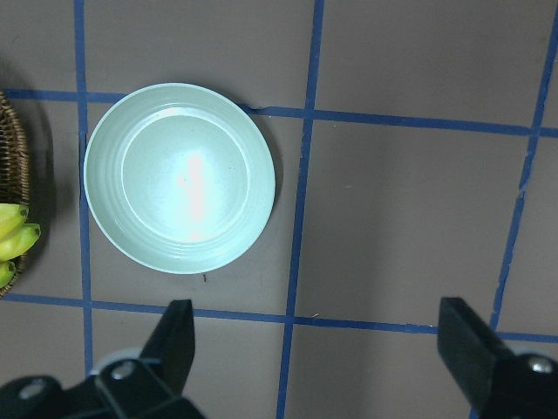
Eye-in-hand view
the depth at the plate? 439 mm.
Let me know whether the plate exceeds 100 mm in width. Yes.
